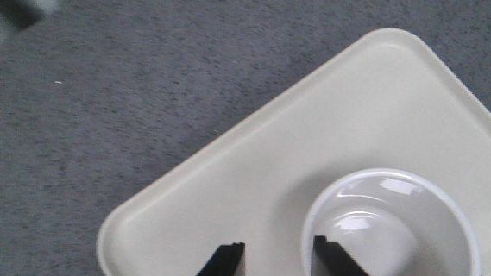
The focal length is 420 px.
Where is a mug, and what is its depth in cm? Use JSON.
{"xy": [401, 228], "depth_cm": 29.9}
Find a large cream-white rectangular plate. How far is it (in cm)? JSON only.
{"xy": [384, 104], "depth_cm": 34.5}
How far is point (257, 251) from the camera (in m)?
0.318
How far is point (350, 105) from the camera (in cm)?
34.6
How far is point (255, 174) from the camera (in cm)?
33.3
